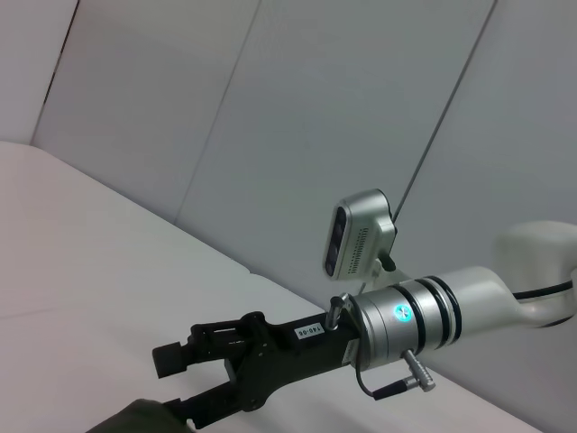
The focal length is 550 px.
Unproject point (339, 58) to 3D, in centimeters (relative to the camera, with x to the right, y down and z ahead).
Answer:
(9.5, -26.9, 91.6)

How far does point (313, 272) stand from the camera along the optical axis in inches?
37.31

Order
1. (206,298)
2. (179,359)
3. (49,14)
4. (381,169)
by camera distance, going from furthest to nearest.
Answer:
(49,14)
(381,169)
(206,298)
(179,359)

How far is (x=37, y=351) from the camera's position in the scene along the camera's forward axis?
481 millimetres

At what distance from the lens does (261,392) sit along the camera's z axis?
43.5 cm

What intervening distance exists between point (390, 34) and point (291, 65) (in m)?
0.173

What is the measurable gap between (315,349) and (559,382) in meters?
0.551

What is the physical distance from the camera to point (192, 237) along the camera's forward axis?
3.393 feet

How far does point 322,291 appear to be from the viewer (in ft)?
3.095

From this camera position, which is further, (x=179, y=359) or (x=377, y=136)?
(x=377, y=136)

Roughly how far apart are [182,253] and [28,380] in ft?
1.575

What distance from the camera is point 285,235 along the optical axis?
96.6 cm

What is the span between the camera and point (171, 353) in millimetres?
421

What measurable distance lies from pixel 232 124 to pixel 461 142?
40.0 cm

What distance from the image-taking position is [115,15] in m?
1.087

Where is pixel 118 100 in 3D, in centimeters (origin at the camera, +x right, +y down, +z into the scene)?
(-32.4, -23.7, 109.5)

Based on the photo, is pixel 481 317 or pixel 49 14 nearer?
pixel 481 317

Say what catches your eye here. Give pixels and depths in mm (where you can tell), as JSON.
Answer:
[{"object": "shirt", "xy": [145, 419]}, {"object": "pale wall", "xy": [271, 135], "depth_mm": 970}]
